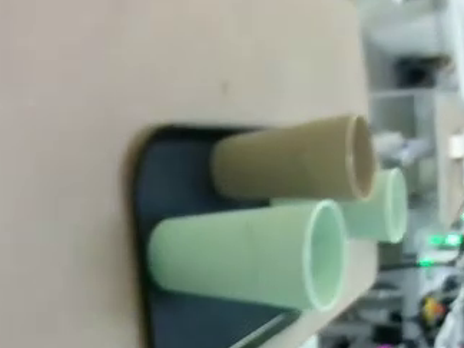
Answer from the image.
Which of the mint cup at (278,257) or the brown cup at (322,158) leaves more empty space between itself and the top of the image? the mint cup
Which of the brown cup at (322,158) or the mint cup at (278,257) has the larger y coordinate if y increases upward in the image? the brown cup
